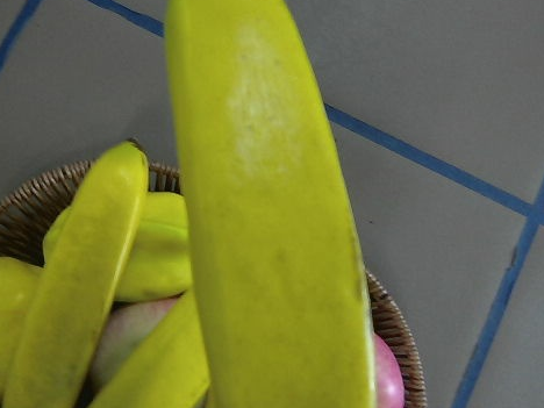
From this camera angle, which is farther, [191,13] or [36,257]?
[36,257]

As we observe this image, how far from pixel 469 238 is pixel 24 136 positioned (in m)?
0.331

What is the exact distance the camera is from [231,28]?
0.123 metres

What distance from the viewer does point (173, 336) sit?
26.6 centimetres

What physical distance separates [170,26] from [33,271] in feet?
0.717

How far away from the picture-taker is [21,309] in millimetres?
284

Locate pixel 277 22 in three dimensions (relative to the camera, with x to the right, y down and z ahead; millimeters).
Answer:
(1, -43, 128)

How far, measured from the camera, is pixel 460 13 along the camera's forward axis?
0.421 metres

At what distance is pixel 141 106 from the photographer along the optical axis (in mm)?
384

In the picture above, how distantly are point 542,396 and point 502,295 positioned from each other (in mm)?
77

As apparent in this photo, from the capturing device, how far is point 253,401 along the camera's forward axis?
0.354ft

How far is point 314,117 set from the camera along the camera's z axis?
0.398 ft

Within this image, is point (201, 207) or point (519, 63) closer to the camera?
point (201, 207)

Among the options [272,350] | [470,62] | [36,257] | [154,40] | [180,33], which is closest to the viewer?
[272,350]

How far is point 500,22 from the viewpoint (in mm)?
424

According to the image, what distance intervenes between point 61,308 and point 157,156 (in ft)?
0.491

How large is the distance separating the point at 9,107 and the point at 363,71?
0.261 m

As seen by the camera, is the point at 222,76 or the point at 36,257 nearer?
the point at 222,76

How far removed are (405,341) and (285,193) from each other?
0.267 meters

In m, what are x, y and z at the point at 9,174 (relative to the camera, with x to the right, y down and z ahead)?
(-0.185, -0.020, 0.368)

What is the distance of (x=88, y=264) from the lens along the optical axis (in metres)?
0.266

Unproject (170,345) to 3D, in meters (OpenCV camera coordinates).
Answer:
(-0.050, 0.070, 0.264)

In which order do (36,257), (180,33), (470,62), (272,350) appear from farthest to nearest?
(470,62) → (36,257) → (180,33) → (272,350)
